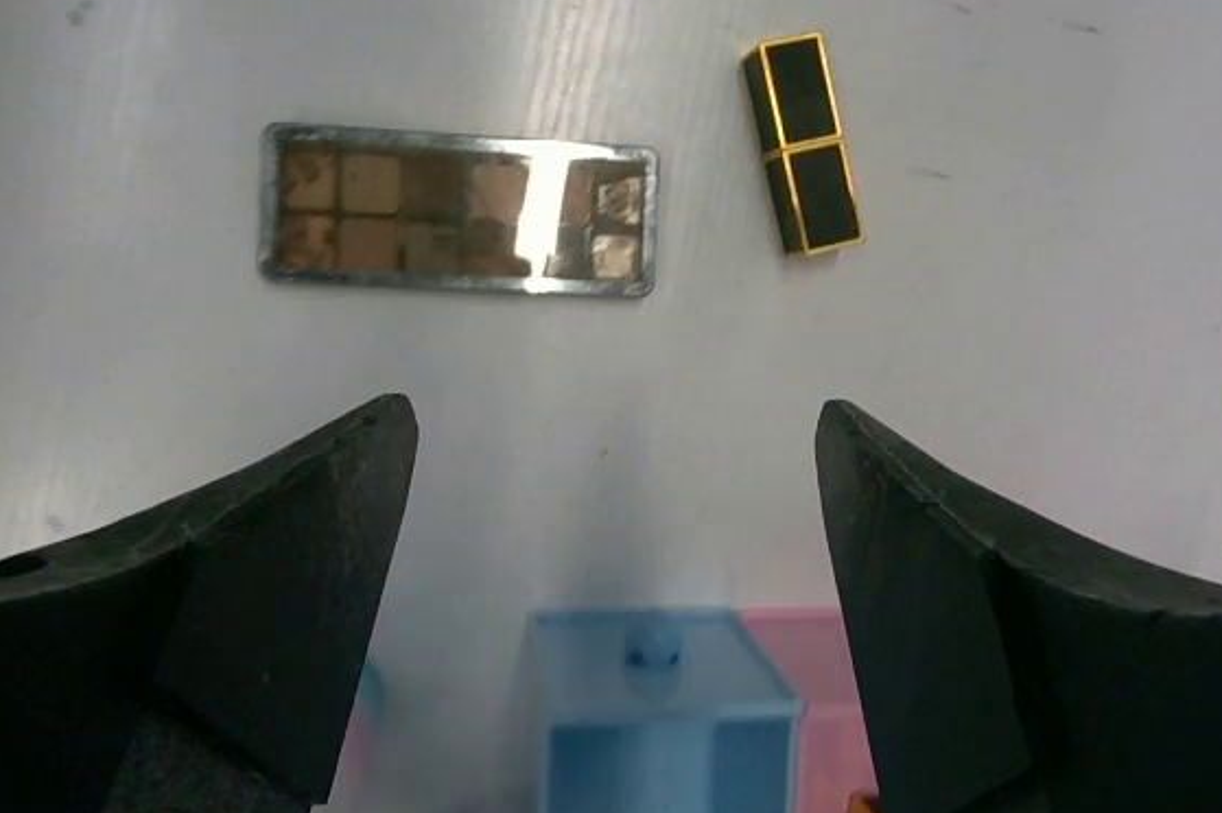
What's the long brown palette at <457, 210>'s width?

5.2 cm.

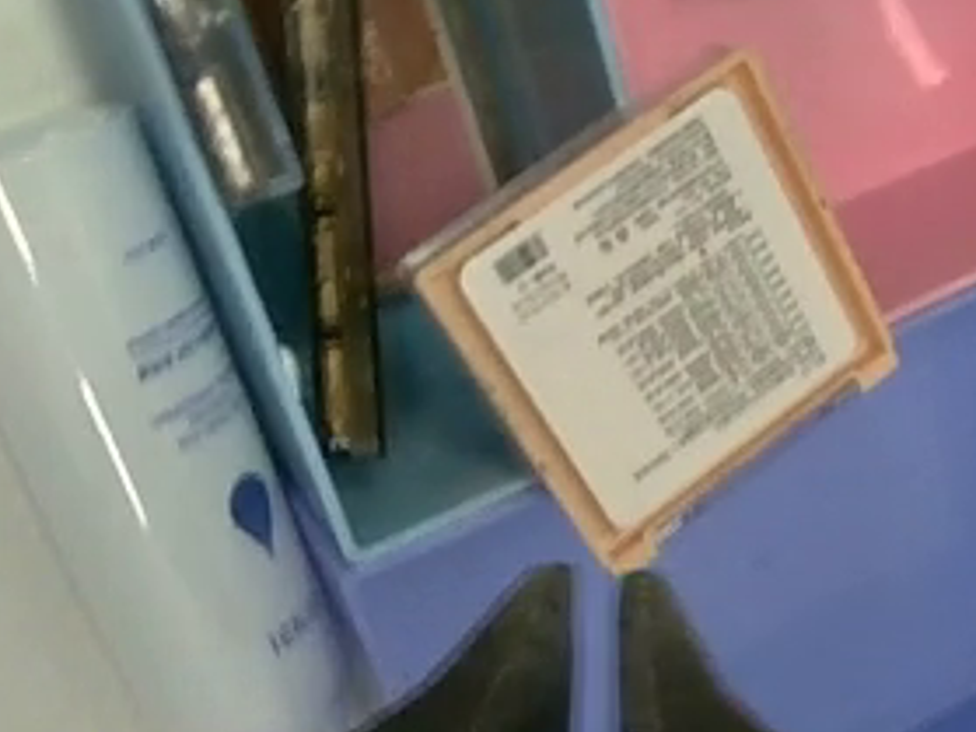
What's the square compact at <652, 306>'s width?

7.0 cm.

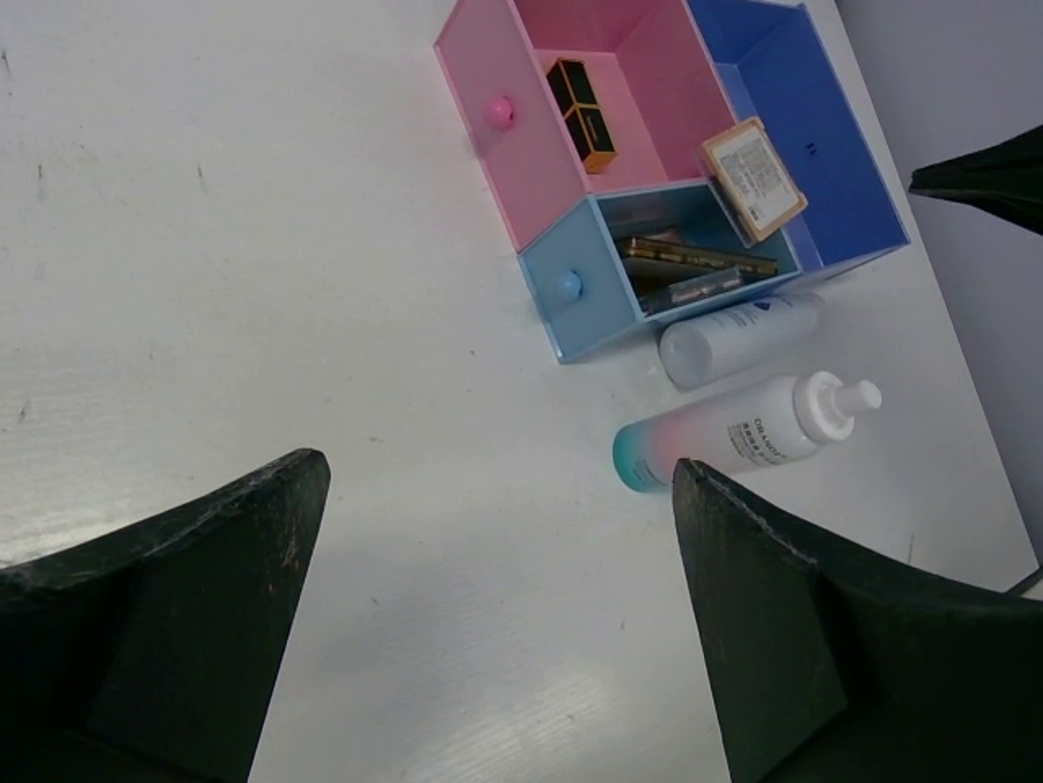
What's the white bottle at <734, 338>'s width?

4.2 cm.

